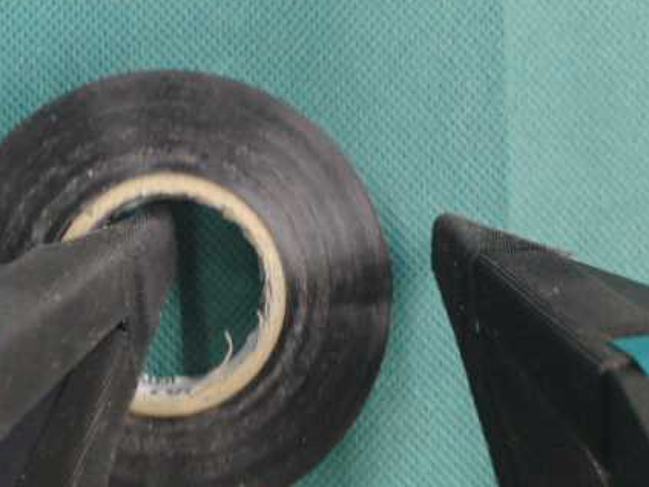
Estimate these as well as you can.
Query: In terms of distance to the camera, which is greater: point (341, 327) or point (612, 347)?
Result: Point (341, 327).
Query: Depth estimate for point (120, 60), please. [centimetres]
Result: About 16.2 centimetres.
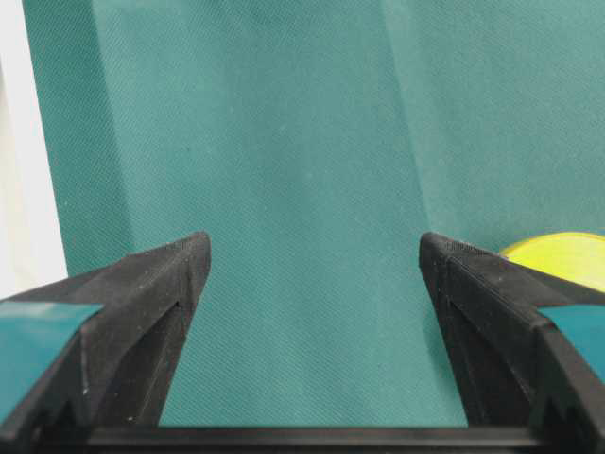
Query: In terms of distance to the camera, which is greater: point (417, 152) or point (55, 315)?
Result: Point (417, 152).
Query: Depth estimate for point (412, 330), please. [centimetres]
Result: About 23.6 centimetres.
